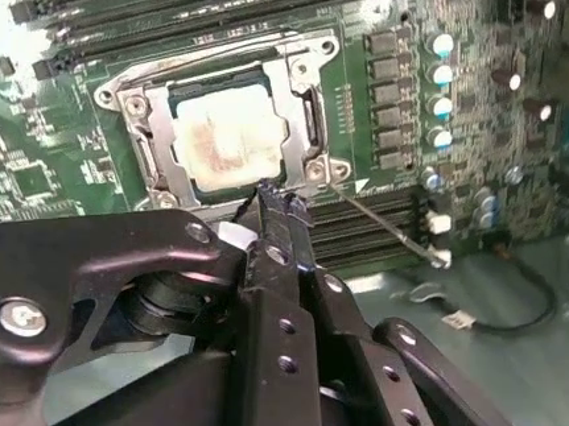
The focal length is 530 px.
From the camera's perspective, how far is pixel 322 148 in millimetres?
237

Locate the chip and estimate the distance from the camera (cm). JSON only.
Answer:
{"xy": [231, 140], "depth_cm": 22.5}

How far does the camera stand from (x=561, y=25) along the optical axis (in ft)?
0.752

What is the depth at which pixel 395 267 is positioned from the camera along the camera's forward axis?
0.278 m

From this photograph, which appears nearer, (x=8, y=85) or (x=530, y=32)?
(x=8, y=85)

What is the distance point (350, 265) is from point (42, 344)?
0.721ft

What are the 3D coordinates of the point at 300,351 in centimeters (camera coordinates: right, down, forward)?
(0.3, 2.3, 8.6)

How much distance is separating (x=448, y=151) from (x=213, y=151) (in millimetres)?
108

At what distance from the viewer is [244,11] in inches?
8.18

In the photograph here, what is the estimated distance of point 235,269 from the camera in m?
0.120

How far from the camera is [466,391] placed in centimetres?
10.8

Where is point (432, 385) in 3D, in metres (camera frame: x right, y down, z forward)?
(0.030, 0.035, 0.106)

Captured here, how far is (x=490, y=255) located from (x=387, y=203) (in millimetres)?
66

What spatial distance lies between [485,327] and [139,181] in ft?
0.553

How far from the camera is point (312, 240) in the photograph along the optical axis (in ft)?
0.861

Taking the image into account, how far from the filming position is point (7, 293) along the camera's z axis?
0.223ft

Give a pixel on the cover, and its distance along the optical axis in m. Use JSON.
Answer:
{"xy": [152, 132], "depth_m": 0.220}

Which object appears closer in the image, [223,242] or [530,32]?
[223,242]
